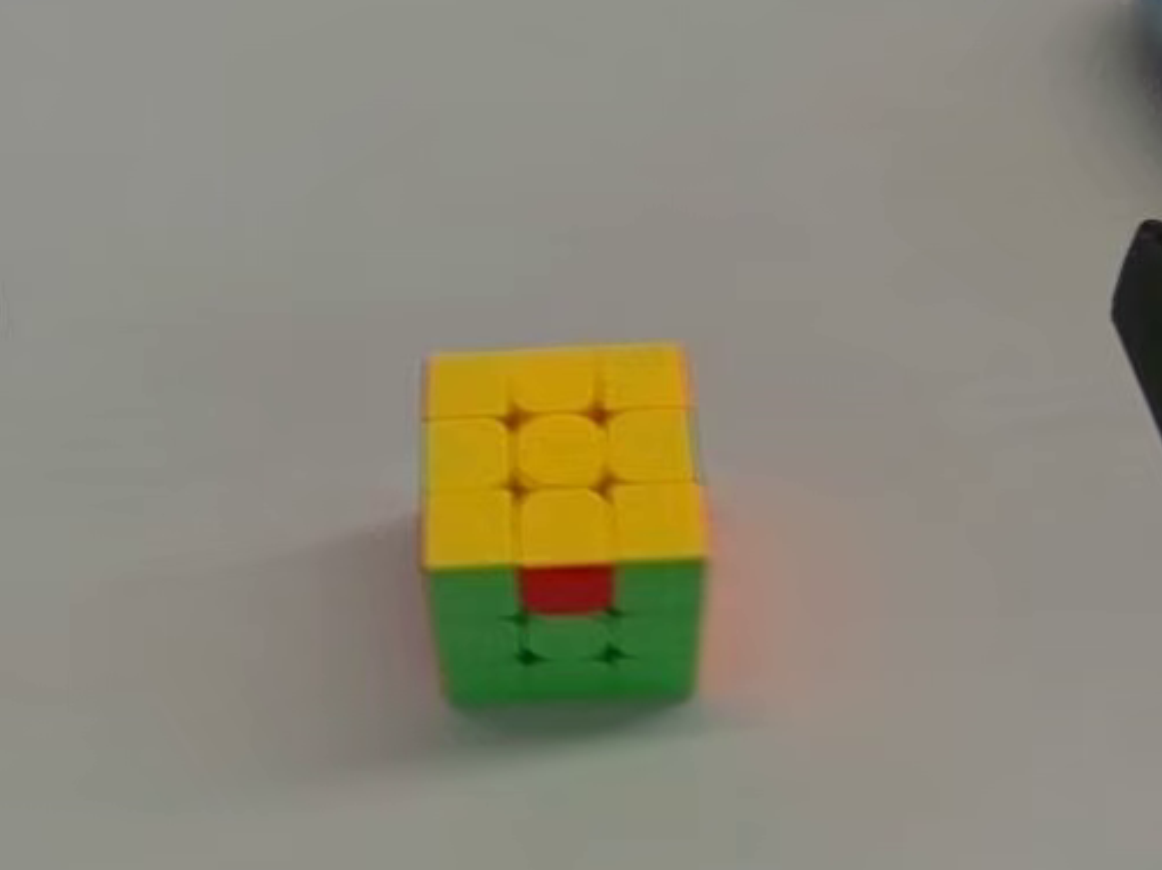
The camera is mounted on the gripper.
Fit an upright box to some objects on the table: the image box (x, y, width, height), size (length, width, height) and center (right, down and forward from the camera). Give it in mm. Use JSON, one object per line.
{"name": "rubik's cube", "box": [421, 342, 287, 364], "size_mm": [55, 55, 58], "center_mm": [-4, 23, 327]}

